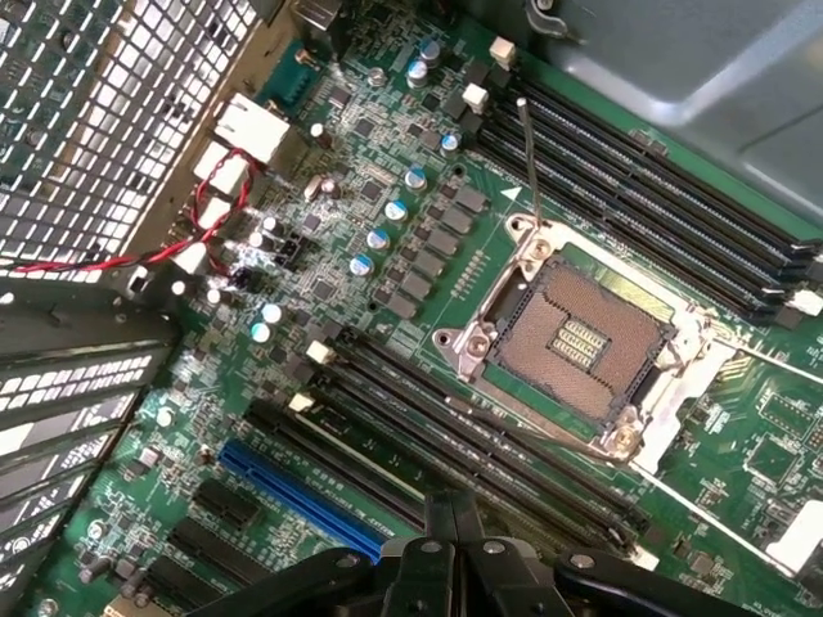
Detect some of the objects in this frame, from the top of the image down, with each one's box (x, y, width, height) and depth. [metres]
1. green computer motherboard: [23, 6, 800, 611]; 0.205 m
2. silver cylindrical capacitor: [419, 37, 23, 31]; 0.202 m
3. silver cylindrical capacitor: [406, 59, 22, 30]; 0.203 m
4. black PCIe slot: [517, 80, 302, 180]; 0.199 m
5. black PCIe slot: [491, 104, 300, 190]; 0.202 m
6. silver cylindrical capacitor: [310, 122, 23, 27]; 0.201 m
7. black PCIe slot: [478, 131, 301, 193]; 0.201 m
8. silver cylindrical capacitor: [320, 177, 22, 22]; 0.202 m
9. silver cylindrical capacitor: [248, 231, 27, 21]; 0.203 m
10. black PCIe slot: [345, 329, 303, 202]; 0.207 m
11. black PCIe slot: [334, 371, 279, 178]; 0.211 m
12. black RAM slot: [330, 373, 281, 177]; 0.207 m
13. black PCIe slot: [314, 374, 297, 179]; 0.209 m
14. black PCIe slot: [244, 401, 180, 130]; 0.205 m
15. blue PCIe slot: [217, 440, 166, 122]; 0.206 m
16. black RAM slot: [193, 478, 67, 52]; 0.207 m
17. black PCIe slot: [167, 518, 104, 68]; 0.208 m
18. black RAM slot: [145, 555, 77, 54]; 0.208 m
19. silver cylindrical capacitor: [78, 555, 36, 30]; 0.214 m

